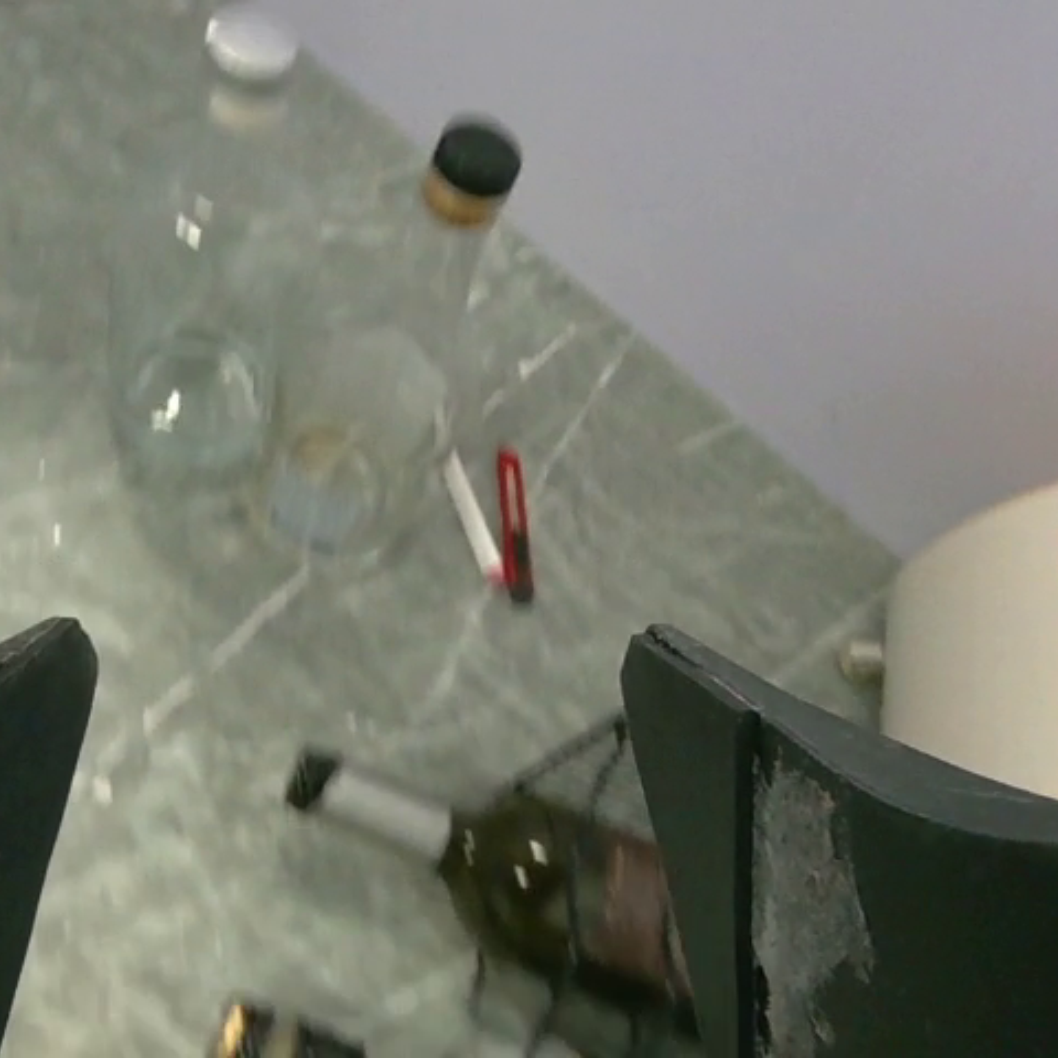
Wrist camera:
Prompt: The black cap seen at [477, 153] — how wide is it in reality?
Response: 28 millimetres

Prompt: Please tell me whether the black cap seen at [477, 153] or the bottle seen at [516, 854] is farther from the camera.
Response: the bottle

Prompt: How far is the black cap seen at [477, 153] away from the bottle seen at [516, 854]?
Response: 275 millimetres

